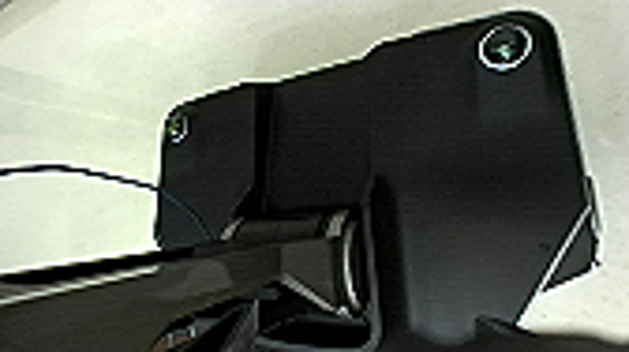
Give the depth of the spot at (492, 106) relative to the camera. (in centimeters)
40.5cm.
distance camera the spot at (443, 129)
(in centimeters)
42.2cm.
Find the distance between the spot at (174, 286) and the camera. (in centimeters)
21.7cm.
How far back is the spot at (286, 117) relative to the spot at (481, 335), as seen by the camera? (in centimeters)
47.5cm.
